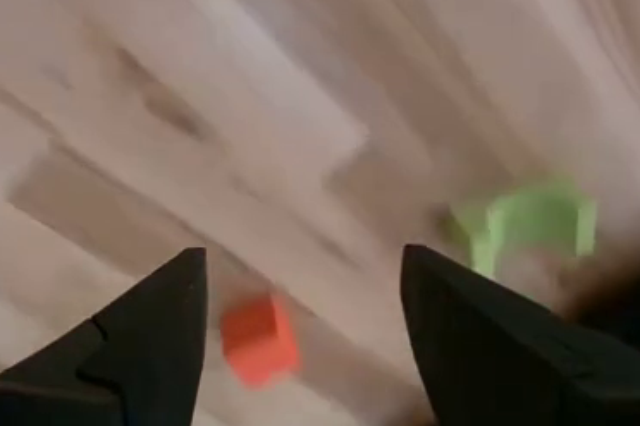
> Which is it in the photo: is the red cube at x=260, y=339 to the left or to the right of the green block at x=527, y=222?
left
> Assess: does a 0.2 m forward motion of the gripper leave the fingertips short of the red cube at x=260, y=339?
no
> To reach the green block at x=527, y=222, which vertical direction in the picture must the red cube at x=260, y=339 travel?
up
